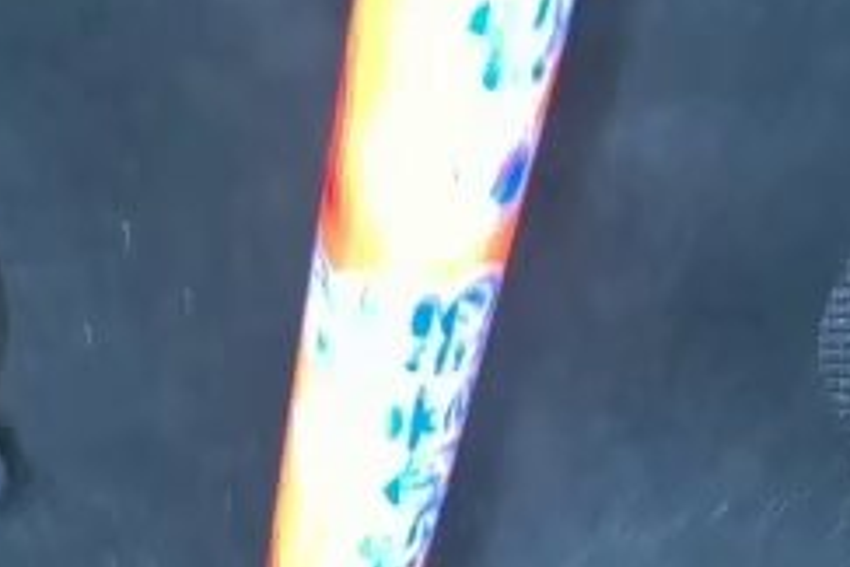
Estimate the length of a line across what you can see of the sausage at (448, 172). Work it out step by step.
Actual span ≈ 2.7 cm
Edge pixels: (330, 152), (526, 186)
Span in the image = √((526 - 330)² + (186 - 152)²) = 199 px
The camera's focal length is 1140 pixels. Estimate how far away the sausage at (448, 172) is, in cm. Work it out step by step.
Distance = focal length × actual span / span in the image = 1140 × 2.7 / 199 = 15.5 cm
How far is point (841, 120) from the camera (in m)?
0.160
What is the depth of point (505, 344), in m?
0.190
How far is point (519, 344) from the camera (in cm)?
18.9
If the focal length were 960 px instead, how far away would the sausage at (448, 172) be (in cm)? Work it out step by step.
Distance = focal length × actual span / span in the image = 960 × 2.7 / 199 = 13.0 cm
